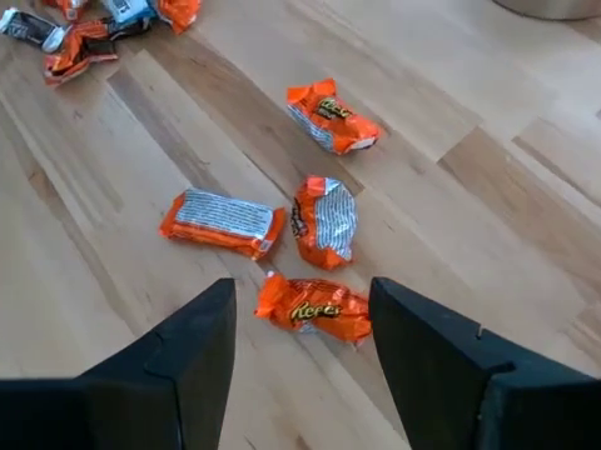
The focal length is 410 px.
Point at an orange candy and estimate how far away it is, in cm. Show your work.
Location: (301, 304)
Edge pixels: (312, 325), (321, 280)
Size in pixels = sqrt((321 - 312)^2 + (325 - 280)^2) = 46 px
Actual size ≈ 2.7 cm
Distance from the camera = focal length * actual size / size in pixels = 410 * 2.7 / 46 = 24.1 cm
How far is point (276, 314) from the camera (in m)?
0.243
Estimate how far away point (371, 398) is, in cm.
23.3
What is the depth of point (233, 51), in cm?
33.2
